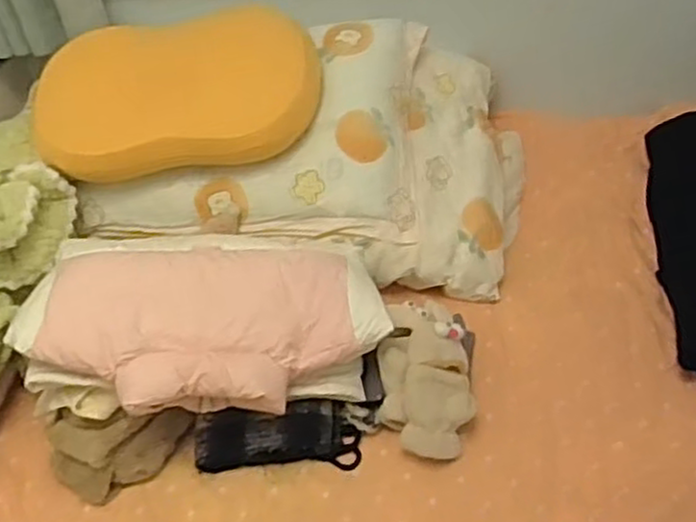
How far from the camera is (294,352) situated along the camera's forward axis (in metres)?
1.054

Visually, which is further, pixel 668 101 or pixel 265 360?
pixel 668 101

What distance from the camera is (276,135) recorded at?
1252 millimetres

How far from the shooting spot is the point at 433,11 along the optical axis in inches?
56.29

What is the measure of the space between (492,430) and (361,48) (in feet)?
2.278

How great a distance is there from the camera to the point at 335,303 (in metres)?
1.079

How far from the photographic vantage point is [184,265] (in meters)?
1.068

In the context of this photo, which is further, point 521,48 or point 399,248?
point 521,48

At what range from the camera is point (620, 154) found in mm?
1423

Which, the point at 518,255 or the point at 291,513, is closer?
the point at 291,513

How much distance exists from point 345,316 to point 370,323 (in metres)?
0.039

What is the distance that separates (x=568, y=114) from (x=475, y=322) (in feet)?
1.859

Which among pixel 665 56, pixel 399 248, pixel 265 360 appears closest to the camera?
pixel 265 360

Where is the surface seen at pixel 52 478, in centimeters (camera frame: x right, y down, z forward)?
(-43.6, 32.1, 111.0)

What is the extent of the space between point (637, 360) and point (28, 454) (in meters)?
0.952

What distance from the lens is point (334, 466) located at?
1083 mm

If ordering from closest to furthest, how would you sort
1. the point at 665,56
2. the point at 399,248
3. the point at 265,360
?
the point at 265,360, the point at 399,248, the point at 665,56

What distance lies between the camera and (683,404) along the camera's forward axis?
1.064m

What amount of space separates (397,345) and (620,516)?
0.387 meters

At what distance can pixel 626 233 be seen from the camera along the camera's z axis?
1.310 metres

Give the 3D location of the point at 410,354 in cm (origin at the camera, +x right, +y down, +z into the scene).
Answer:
(9.4, 13.9, 108.4)

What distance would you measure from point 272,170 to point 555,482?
0.678m

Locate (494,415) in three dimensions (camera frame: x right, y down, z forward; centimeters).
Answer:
(22.3, 23.5, 110.2)
